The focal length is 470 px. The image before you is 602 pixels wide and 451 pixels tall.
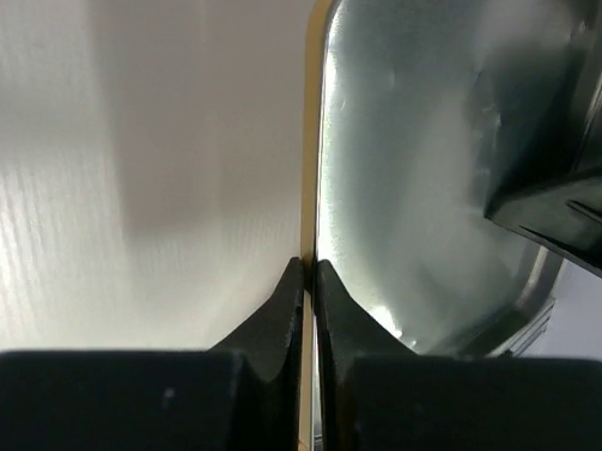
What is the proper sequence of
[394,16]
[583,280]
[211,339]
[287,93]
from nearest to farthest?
[394,16] → [287,93] → [211,339] → [583,280]

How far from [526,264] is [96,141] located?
0.768 feet

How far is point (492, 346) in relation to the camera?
0.854 ft

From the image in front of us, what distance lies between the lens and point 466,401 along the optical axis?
3.2cm

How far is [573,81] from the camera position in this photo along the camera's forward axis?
216 millimetres

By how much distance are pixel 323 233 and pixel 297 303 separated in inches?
2.19

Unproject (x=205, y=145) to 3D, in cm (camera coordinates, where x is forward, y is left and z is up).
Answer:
(22.7, 4.6, 3.9)

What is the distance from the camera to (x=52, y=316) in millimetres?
207

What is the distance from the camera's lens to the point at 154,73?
0.646ft

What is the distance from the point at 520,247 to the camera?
25.5cm

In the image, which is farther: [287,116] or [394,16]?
[287,116]

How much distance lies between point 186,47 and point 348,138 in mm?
99

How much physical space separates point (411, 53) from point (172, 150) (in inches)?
4.67

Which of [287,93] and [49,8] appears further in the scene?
[287,93]

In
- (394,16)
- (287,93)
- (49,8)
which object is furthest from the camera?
(287,93)

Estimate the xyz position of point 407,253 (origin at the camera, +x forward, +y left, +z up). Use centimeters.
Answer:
(19.1, -4.4, -1.1)

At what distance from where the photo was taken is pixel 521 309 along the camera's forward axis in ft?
0.916

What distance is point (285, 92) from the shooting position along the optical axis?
0.249 metres

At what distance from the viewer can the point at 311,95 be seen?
4.92 inches

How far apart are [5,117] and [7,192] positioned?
2.8cm

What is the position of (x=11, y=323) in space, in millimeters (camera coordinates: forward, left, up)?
(196, 118, -40)

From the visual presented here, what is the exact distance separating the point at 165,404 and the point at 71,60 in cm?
17.6
